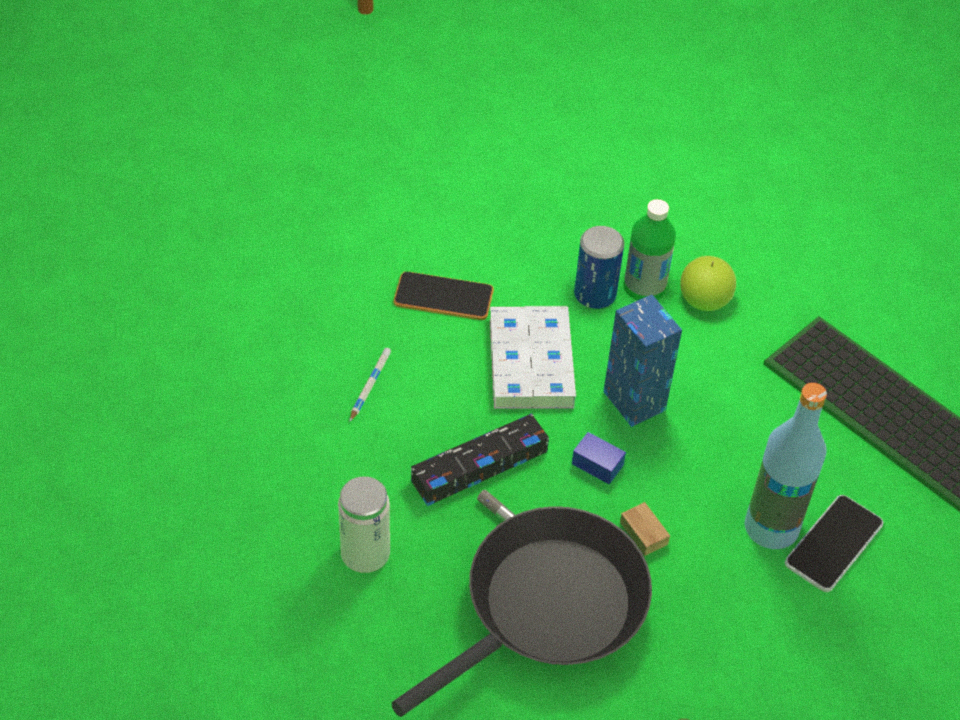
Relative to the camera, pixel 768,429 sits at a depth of 2.36 m.
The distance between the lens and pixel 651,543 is 2.20 m.
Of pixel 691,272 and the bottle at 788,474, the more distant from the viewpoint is pixel 691,272.
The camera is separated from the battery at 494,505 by 2.24 m.
